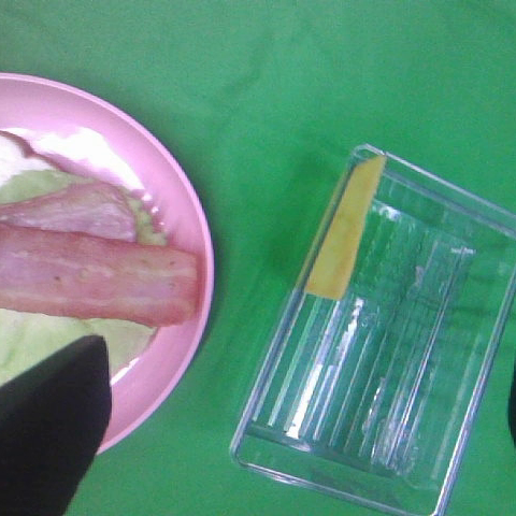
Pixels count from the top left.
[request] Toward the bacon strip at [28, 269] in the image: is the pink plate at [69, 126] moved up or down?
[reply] down
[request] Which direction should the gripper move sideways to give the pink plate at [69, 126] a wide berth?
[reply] right
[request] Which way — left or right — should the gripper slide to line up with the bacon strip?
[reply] left
